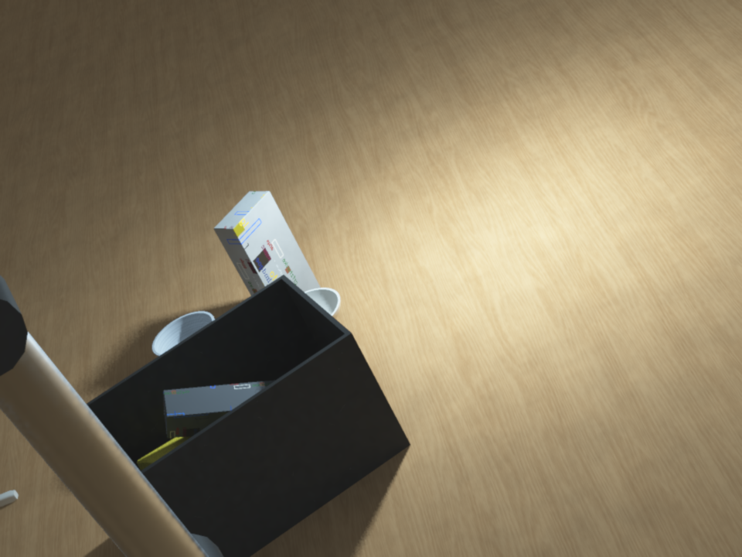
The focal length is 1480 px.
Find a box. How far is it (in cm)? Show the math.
Pixel: (263, 244)
Opposite edges: (235, 266), (292, 235)
Size in the image = √((292 - 235)² + (266 - 235)²) = 65 px
True size ≈ 9.2 cm
Distance from the camera = focal length · true size / size in the image = 1480 · 9.2 / 65 = 209.5 cm
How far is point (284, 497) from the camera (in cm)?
165.9
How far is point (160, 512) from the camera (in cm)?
132.2
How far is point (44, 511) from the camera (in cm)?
191.2
